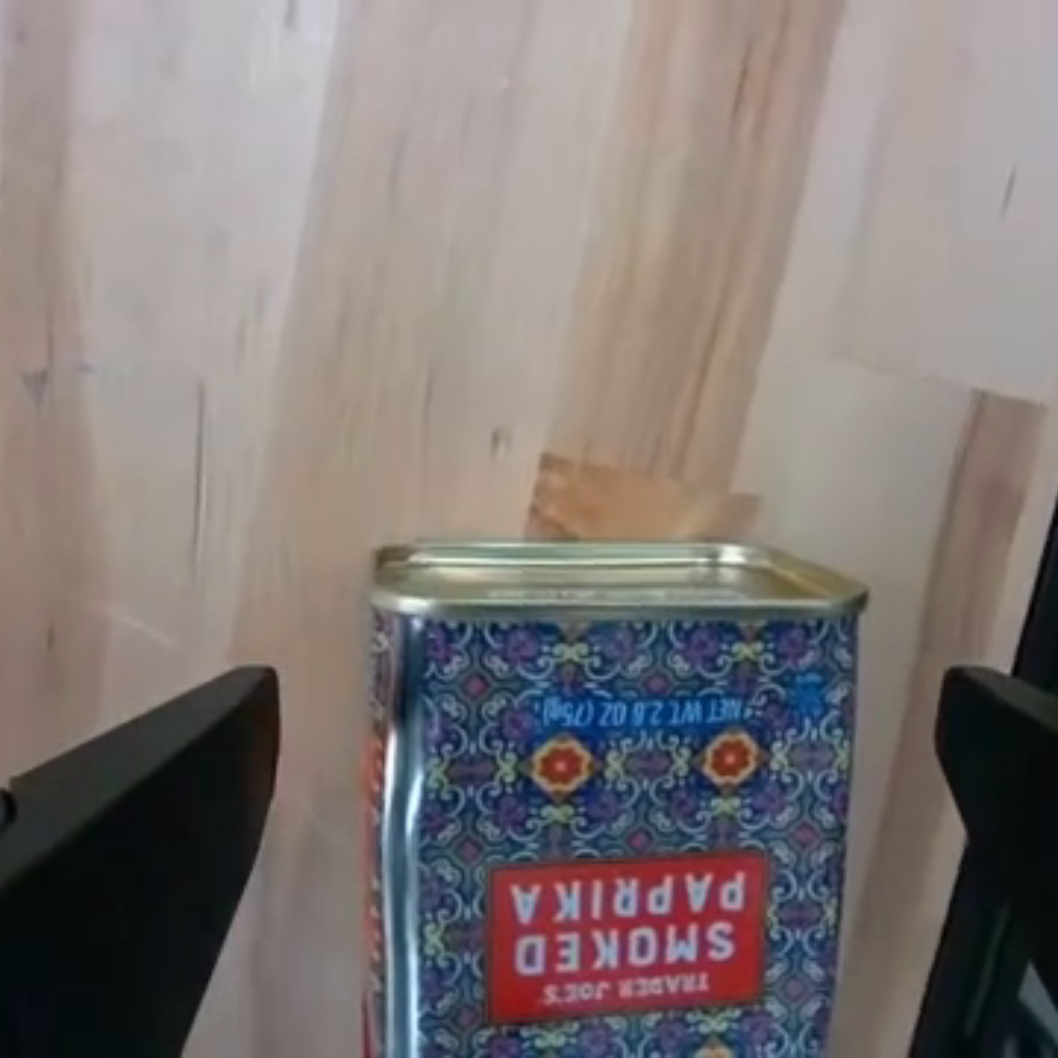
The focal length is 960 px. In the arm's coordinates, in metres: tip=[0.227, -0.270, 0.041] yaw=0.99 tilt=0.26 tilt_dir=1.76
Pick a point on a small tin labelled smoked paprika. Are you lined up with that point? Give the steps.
Small tin labelled smoked paprika: pixel (612, 800)
Where the gripper would land: (601, 682)
Error right in the picture ≈ 0.002 m
Error up in the picture ≈ -0.016 m
Picture right, in the arm's axes = (cos(yaw), sin(yaw)) = (cos(0.99), sin(0.99)) = (0.549, 0.836)
Picture up, in the arm's axes = (-sin(yaw), cos(yaw)) = (-0.836, 0.549)
Move = error right × picture right + error up × picture up = 0.002 × (0.549, 0.836) + (-0.016) × (-0.836, 0.549) = (0.014, -0.007) m
Target = tip + move = (0.227, -0.270) + (0.014, -0.007) = (0.241, -0.277) m
Distance to move = √(0.014² + (-0.007)²) = 0.016 m
Lined up (within 0.02 m)? 0.016 < 0.02, so yes
